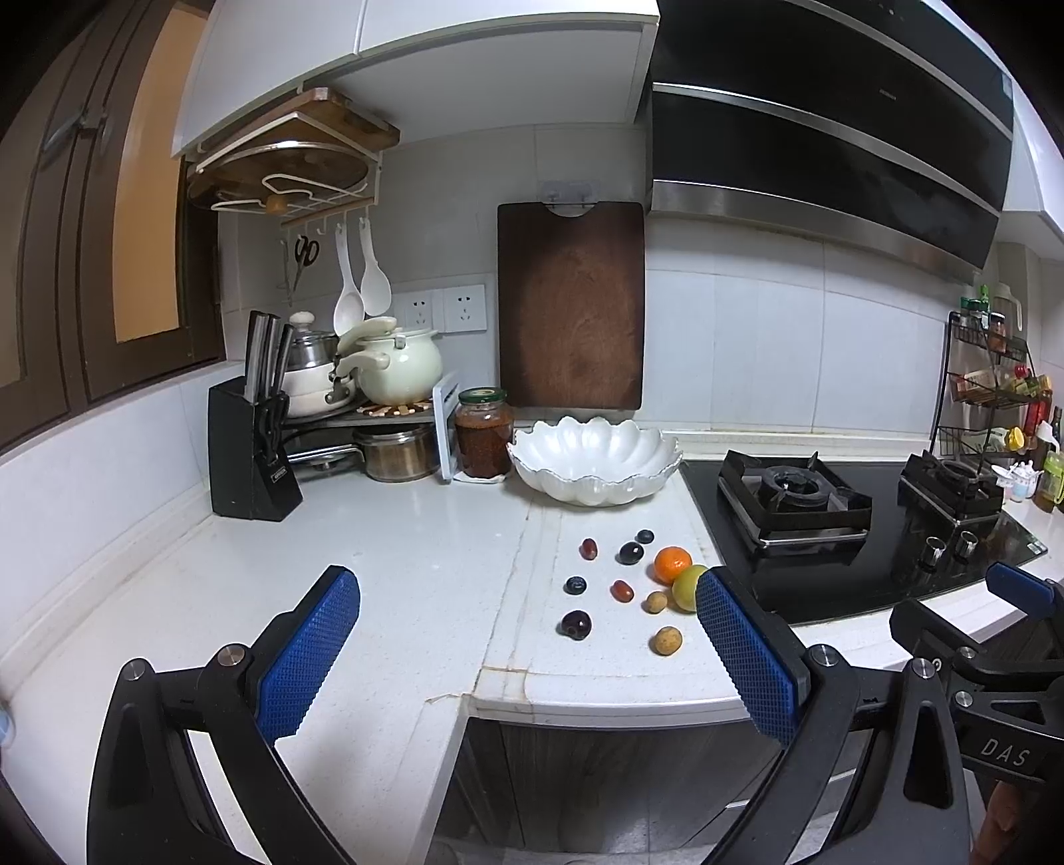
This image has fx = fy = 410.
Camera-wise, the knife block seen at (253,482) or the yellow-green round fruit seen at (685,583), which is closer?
Should be the yellow-green round fruit.
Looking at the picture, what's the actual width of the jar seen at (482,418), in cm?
Looks like 9.4 cm.
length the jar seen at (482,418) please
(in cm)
15.4 cm.
